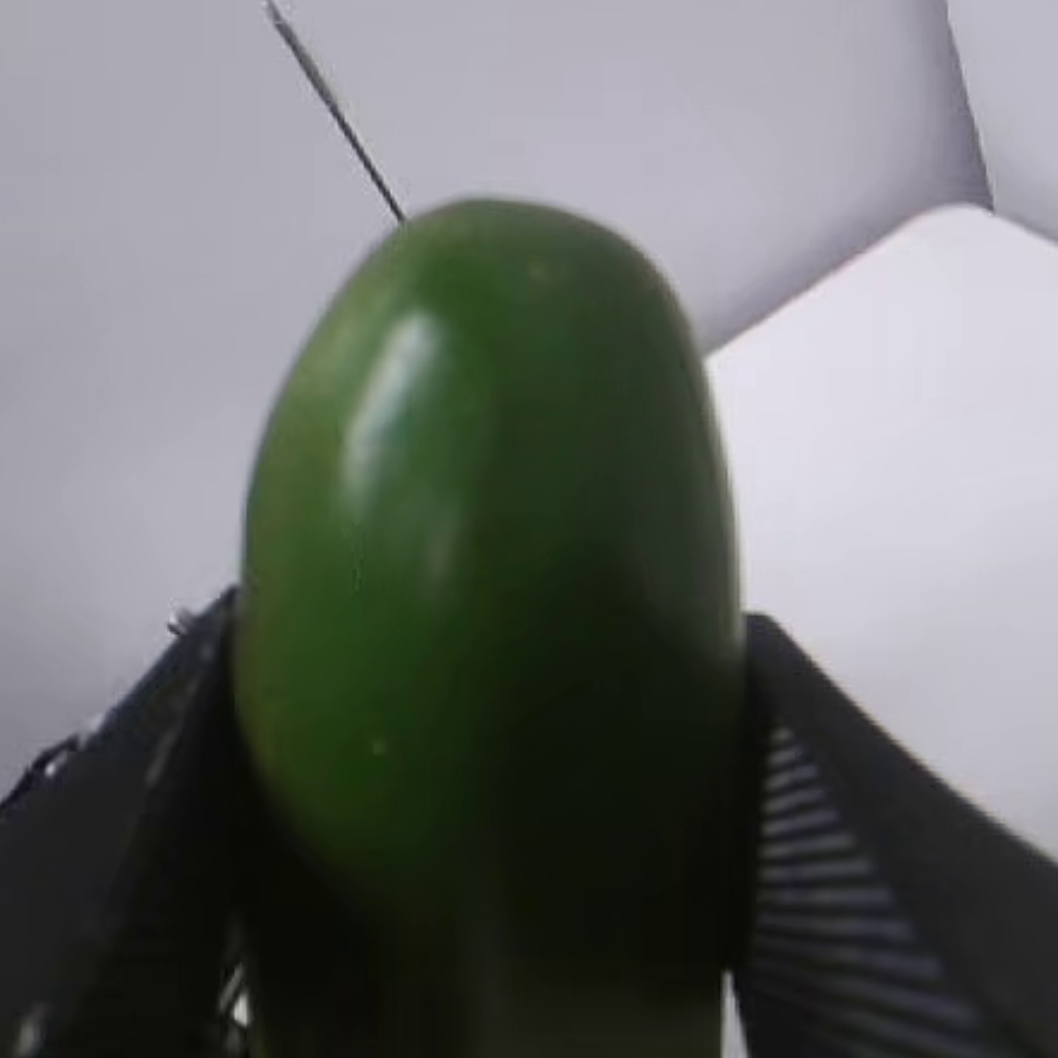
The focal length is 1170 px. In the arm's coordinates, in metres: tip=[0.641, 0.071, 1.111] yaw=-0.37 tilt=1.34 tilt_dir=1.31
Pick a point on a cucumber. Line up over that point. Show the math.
Cucumber: at (489, 630)
Spot straight below the gripper: (482, 686)
Gap right in the picture ≈ 0.012 m
Gap up in the picture ≈ -0.020 m (measured parallel to the ground, though from here the point appears above the landing spot)
Picture right, in the arm's axes = (cos(yaw), sin(yaw)) = (cos(-0.37), sin(-0.37)) = (0.932, -0.362)
Picture up, in the arm's axes = (-sin(yaw), cos(yaw)) = (0.362, 0.932)
Move = gap right × picture right + gap up × picture up = 0.012 × (0.932, -0.362) + (-0.020) × (0.362, 0.932) = (0.004, -0.023) m
Goal = tip + move = (0.641, 0.071) + (0.004, -0.023) = (0.645, 0.048) m
Length of the move = √(0.004² + (-0.023)²) = 0.023 m
Already lined up (within 0.02 m)? 0.023 ≥ 0.02, so no
